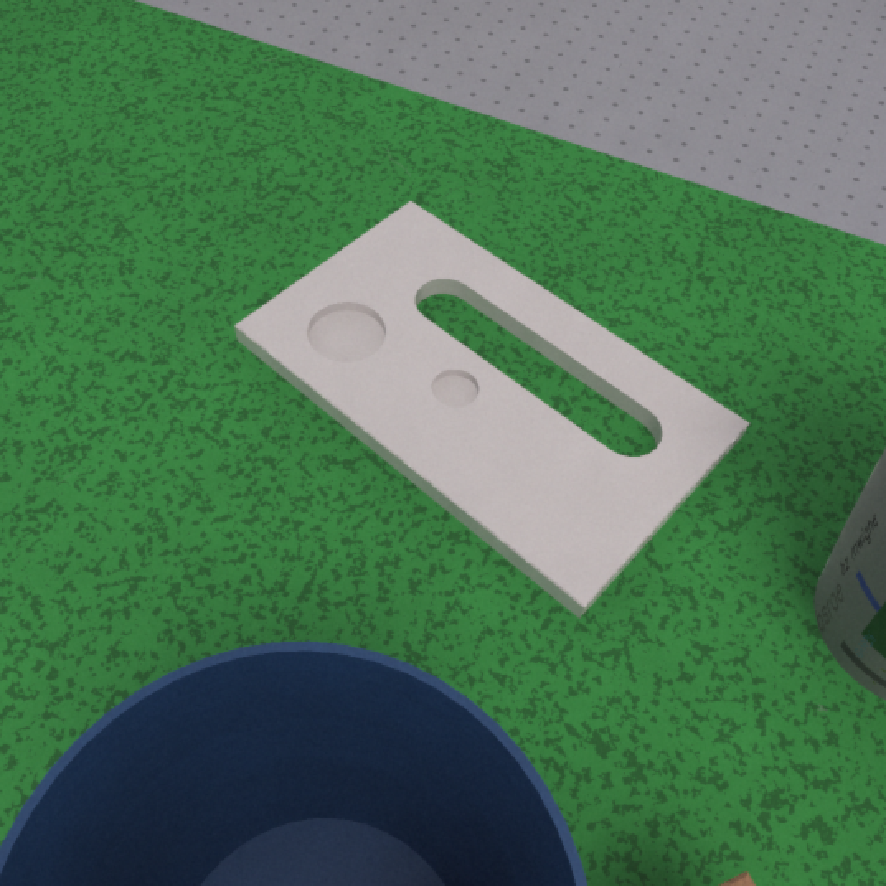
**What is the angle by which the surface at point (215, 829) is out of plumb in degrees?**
4°.

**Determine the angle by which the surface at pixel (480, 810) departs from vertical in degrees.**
4°.

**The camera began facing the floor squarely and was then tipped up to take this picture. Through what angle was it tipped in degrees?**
34°.

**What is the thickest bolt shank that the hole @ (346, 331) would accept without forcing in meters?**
0.03 m.

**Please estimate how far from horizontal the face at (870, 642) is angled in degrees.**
81°.

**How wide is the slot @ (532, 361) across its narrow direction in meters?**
0.02 m.

